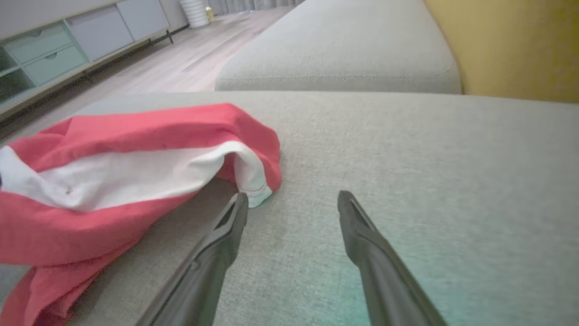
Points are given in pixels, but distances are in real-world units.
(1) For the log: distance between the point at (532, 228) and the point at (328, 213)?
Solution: Straight line: 12.5 centimetres.
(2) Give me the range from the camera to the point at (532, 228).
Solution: 12.9 centimetres.
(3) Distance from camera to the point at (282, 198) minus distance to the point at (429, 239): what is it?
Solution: The point at (282, 198) is farther by 3.8 centimetres.
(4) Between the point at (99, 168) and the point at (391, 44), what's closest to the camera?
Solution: the point at (99, 168)
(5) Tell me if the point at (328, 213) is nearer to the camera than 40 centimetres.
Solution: Yes
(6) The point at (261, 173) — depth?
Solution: 15.4 centimetres or so.
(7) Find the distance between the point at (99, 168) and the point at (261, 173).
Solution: Looks like 9.9 centimetres.
